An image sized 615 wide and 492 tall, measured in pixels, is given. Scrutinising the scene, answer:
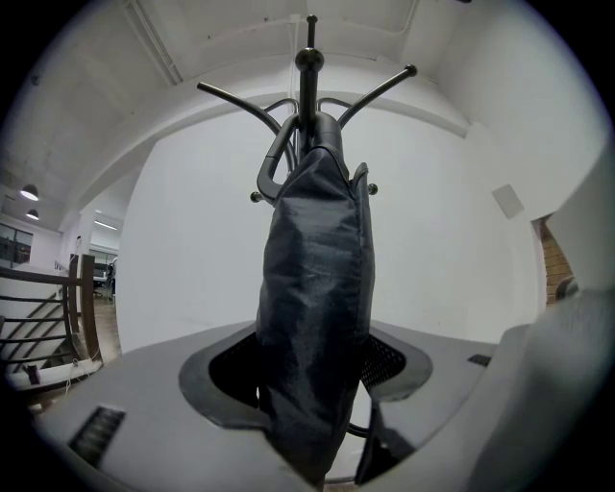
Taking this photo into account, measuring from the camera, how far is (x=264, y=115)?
0.165 m

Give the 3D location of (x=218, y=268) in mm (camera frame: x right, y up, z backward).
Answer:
(-310, -79, -453)

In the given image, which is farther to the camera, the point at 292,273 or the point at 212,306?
the point at 212,306

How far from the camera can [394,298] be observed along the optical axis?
1.401 ft

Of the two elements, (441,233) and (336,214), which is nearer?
(336,214)

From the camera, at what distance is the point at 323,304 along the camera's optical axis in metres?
0.066

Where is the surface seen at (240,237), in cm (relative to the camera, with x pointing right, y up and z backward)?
(-23.2, 2.8, -47.2)

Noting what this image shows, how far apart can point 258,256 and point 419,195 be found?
0.671 m

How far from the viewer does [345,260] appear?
0.074 meters

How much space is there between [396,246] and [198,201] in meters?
0.793

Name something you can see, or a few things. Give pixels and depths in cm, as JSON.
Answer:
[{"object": "folded dark umbrella", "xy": [316, 308], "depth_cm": 6.5}]

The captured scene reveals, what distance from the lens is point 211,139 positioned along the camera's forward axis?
1.930 ft

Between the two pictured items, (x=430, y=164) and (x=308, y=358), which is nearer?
(x=308, y=358)

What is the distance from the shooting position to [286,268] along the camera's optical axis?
0.246 ft

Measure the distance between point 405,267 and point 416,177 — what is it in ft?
1.347

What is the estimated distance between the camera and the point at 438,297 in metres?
0.418

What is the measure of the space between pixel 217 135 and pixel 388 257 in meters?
1.005

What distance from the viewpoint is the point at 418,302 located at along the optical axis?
41.9cm
